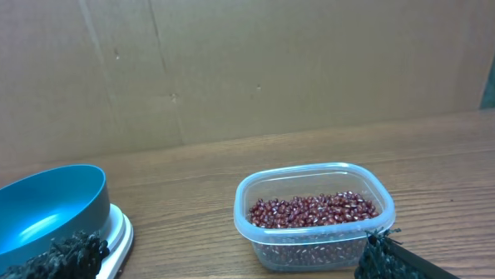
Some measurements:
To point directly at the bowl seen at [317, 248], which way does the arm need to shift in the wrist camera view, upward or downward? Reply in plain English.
Shift down.
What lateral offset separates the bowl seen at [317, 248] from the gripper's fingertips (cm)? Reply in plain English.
Should be 8.0 centimetres right.
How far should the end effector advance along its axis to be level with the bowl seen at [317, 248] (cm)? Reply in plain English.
Around 12.5 centimetres to go.
